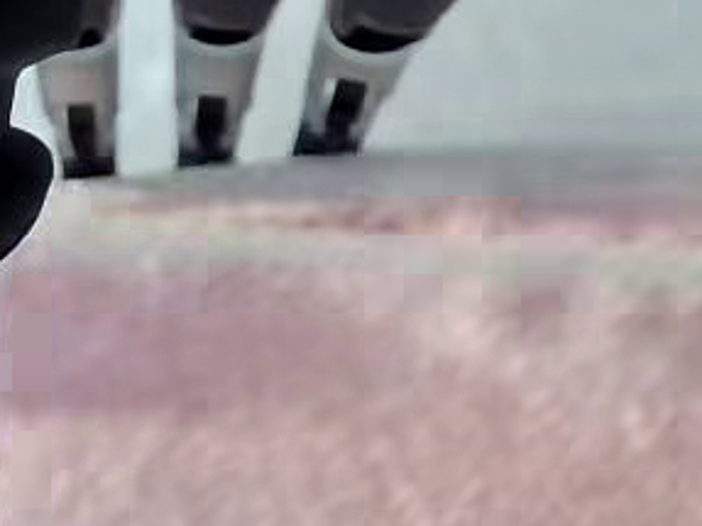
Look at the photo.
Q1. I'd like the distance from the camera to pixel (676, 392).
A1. Relative to the camera, pixel (676, 392) sits at a depth of 21.6 centimetres.

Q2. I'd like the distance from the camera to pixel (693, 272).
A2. Relative to the camera, pixel (693, 272) sits at a depth of 21.5 centimetres.

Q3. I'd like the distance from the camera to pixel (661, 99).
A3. Relative to the camera, pixel (661, 99) sits at a depth of 21.4 centimetres.

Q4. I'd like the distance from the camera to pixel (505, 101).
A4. Relative to the camera, pixel (505, 101) sits at a depth of 21.0 centimetres.

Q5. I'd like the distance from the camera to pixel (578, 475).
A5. Relative to the camera, pixel (578, 475) sits at a depth of 21.4 centimetres.

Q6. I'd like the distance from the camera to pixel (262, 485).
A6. Relative to the camera, pixel (262, 485) sits at a depth of 20.7 centimetres.

